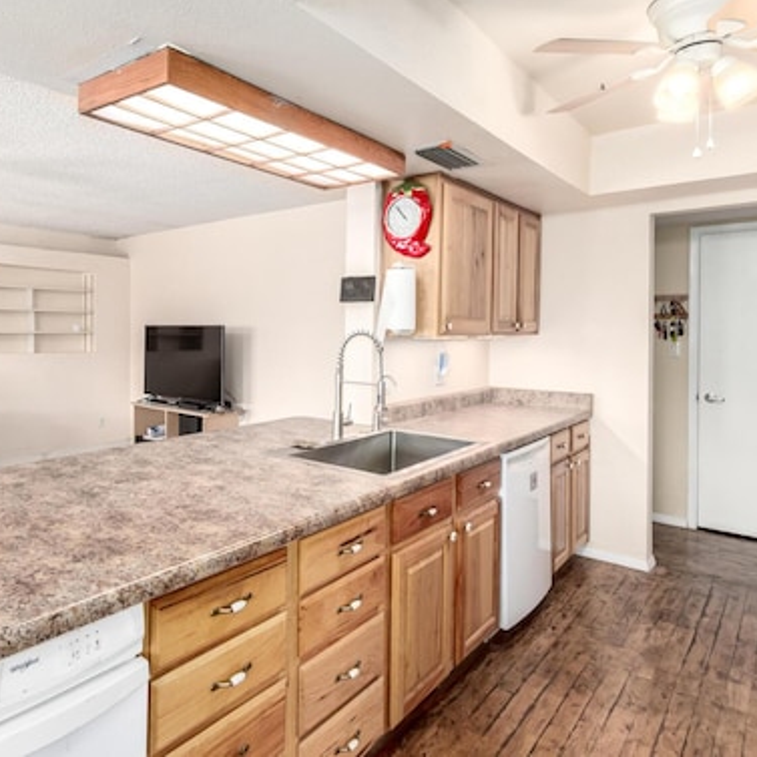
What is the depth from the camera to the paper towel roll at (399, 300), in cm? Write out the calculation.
Opposite edges: (397, 265), (397, 335)
Physical size across the view ~ 32.1 cm
Apparent size = 335 - 265 = 70 px
Focal length ~ 590 px
Depth = focal length * physical size / apparent size = 590 * 32.1 / 70 = 270.6 cm
